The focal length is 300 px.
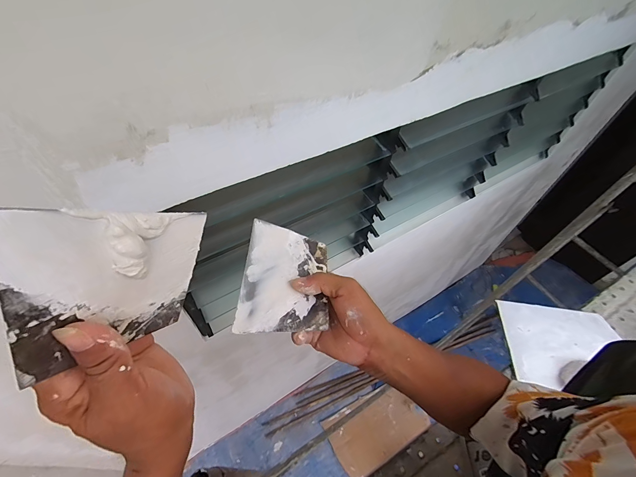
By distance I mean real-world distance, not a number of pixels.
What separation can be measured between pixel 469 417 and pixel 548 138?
1.87 m

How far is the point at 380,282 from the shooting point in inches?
98.21

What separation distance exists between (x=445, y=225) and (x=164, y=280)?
2.09 metres

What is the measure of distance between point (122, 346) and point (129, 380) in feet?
0.07

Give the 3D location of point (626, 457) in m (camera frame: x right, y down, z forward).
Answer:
(0.205, 0.146, 0.201)

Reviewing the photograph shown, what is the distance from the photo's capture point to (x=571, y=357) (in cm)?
78.6

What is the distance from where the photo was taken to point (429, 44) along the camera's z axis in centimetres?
58.2

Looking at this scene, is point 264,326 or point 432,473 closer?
point 264,326

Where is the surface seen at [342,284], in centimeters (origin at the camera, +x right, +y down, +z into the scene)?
(2.5, 4.8, 31.0)

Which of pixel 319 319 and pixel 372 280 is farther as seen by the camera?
pixel 372 280

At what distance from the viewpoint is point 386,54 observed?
1.797 ft

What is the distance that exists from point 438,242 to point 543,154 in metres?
0.81

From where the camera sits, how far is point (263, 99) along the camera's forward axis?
466mm

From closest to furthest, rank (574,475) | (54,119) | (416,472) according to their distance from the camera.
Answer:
(574,475) < (54,119) < (416,472)

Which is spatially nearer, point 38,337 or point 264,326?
point 38,337

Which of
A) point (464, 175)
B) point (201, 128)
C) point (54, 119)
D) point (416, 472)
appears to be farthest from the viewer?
point (464, 175)

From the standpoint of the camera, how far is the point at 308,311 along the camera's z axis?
0.32 metres

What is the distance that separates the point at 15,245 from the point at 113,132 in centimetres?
29.8

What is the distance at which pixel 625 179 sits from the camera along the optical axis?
1487 millimetres

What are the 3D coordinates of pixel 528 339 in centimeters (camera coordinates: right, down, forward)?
(55.7, 26.7, 80.2)

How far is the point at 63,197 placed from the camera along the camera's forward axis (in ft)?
1.33

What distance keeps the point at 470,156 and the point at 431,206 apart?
468 millimetres

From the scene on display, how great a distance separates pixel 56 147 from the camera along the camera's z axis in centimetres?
36.2
